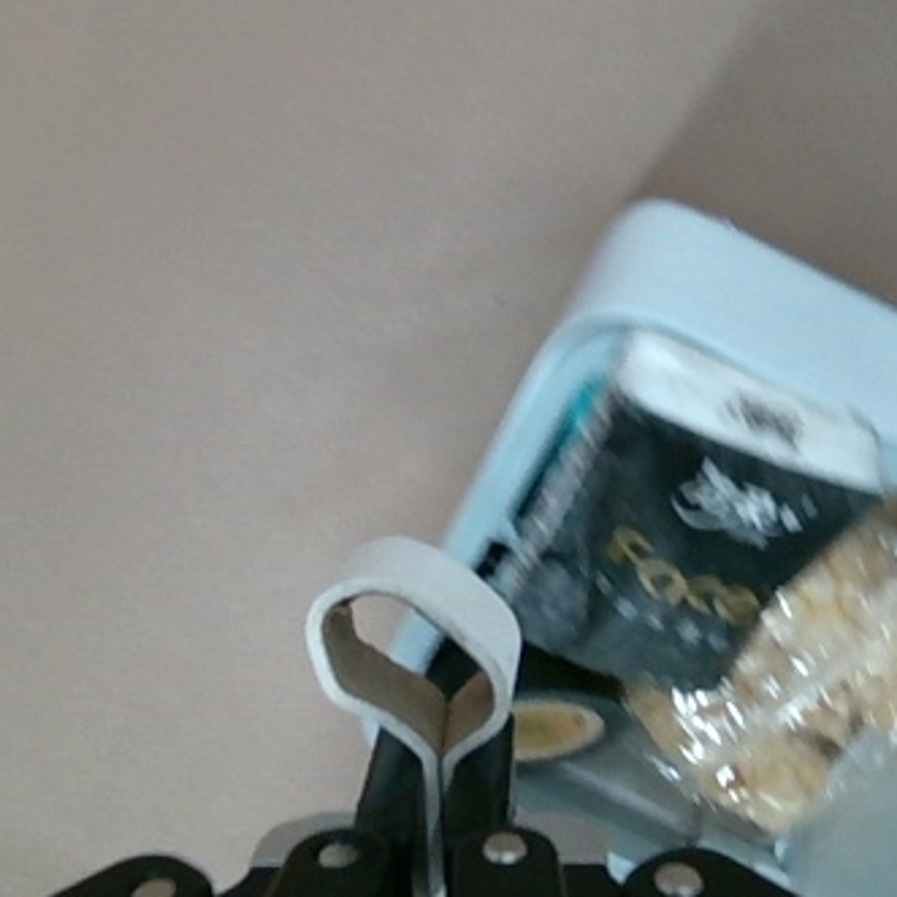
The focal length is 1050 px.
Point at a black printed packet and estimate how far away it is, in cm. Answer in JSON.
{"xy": [686, 527], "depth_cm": 20.0}
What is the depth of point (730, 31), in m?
0.294
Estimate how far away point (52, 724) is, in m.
0.459
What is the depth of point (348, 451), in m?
0.374
